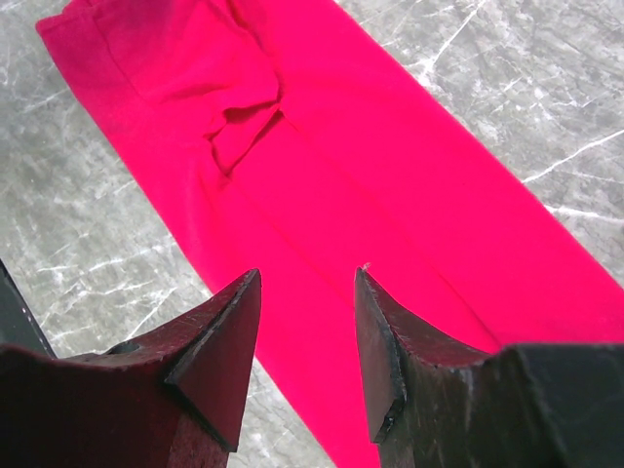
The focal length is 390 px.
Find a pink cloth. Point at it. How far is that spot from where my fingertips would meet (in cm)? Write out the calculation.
Where the fingertips would meet: at (305, 279), depth ≈ 14.9 cm
Pink cloth: at (287, 150), depth ≈ 34.5 cm
Forward = object depth − fingertip depth = 34.5 − 14.9 = 19.6 cm
Right of the fingertips ≈ -2.4 cm
Down from the fingertips ≈ -9.2 cm
Total distance = √(forward² + right² + down²) = √(19.6² + (-2.4)² + (-9.2)²) = 21.8 cm
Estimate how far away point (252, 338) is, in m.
0.131
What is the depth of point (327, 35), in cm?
34.5
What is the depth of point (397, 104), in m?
0.325
